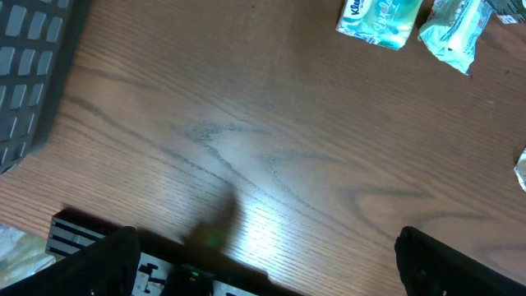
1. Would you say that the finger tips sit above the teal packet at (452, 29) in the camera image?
no
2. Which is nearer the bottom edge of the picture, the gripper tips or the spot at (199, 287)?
the spot at (199, 287)
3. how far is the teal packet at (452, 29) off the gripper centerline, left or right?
right by 18.3 centimeters
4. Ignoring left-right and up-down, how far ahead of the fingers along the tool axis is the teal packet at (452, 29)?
21.1 centimeters
